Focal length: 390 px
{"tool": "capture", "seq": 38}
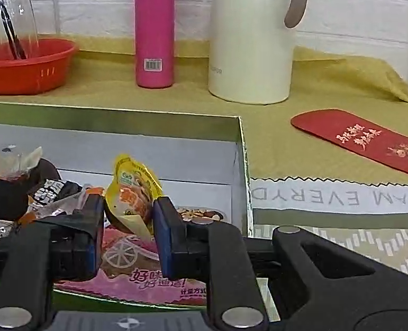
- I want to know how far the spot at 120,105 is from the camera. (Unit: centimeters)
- ~55 cm.
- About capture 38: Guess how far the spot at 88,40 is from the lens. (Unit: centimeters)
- ~66 cm.
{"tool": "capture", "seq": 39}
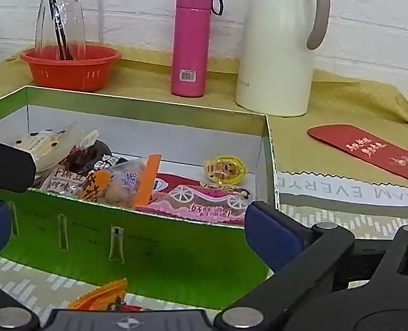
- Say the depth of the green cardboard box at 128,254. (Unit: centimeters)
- ~24 cm.
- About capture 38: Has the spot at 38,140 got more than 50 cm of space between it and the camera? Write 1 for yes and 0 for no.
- 0
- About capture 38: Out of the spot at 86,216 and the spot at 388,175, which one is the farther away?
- The spot at 388,175.
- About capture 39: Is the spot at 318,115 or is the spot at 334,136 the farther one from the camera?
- The spot at 318,115.
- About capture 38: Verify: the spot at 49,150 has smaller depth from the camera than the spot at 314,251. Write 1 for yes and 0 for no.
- 0
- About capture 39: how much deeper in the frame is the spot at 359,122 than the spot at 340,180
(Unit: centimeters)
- ~21 cm.
